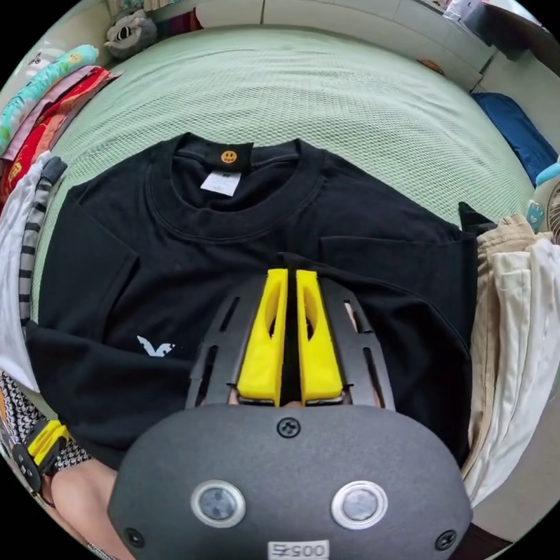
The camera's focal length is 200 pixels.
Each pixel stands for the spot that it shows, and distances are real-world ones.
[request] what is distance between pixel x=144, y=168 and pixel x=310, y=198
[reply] Estimated: 18.4 centimetres.
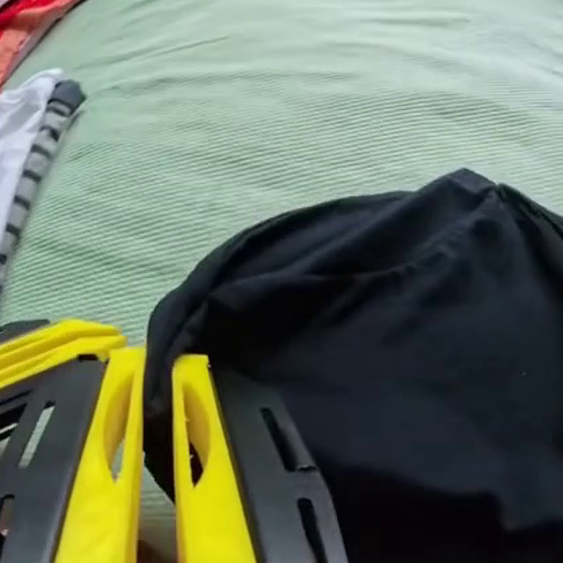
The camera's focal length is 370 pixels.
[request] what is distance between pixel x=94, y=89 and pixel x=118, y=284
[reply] Estimated: 31.0 centimetres.
